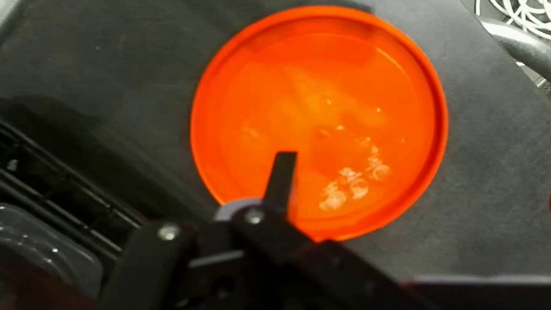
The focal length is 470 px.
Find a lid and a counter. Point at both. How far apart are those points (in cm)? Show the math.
Lid: at (322, 82), depth ≈ 27.7 cm
Counter: at (145, 37), depth ≈ 25.8 cm
Difference in the image plane ≈ 10.0 cm
Depth difference = 27.7 - 25.8 = 1.9 cm
Distance = √(difference in the image plane² + depth difference²) = √(10.0² + 1.9²) = 10.2 cm
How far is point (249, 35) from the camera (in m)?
0.258
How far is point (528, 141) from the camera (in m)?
0.312
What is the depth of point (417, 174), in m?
0.307
